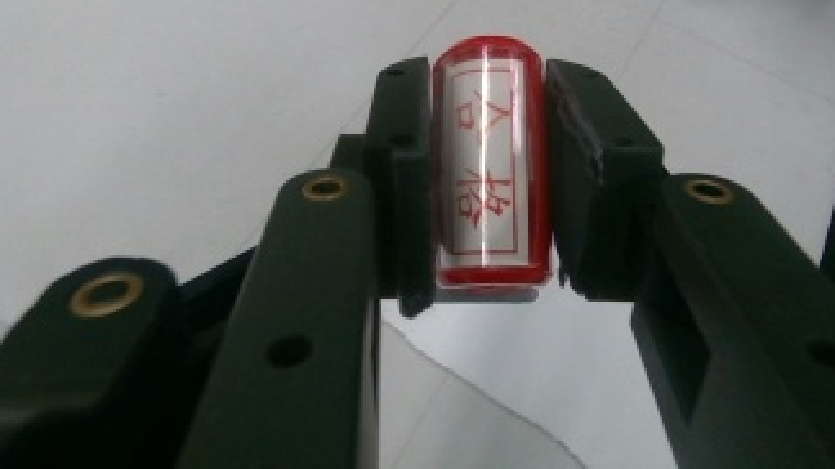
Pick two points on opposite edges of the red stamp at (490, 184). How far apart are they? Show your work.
Physical size ≈ 4.7 cm
Endpoints: (485, 36), (494, 286)
Size in the image = √((494 − 485)² + (286 − 36)²) = 250 px
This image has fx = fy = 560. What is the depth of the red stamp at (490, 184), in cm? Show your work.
Depth = focal length × physical size ÷ size in the image = 560 × 4.7 ÷ 250 = 10.5 cm
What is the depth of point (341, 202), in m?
0.08
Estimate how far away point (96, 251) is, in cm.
21.1
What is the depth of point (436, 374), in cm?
19.8
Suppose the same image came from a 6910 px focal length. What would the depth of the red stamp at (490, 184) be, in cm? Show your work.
Depth = focal length × physical size ÷ size in the image = 6910 × 4.7 ÷ 250 = 129.9 cm
